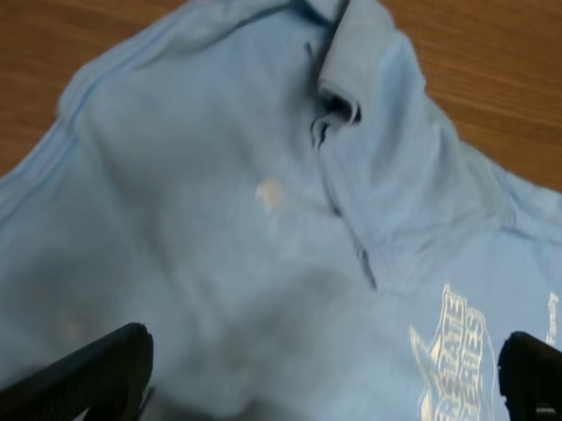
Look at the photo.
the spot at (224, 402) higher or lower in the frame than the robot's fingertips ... lower
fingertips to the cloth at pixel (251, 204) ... 11 centimeters
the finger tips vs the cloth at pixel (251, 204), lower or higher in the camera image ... lower
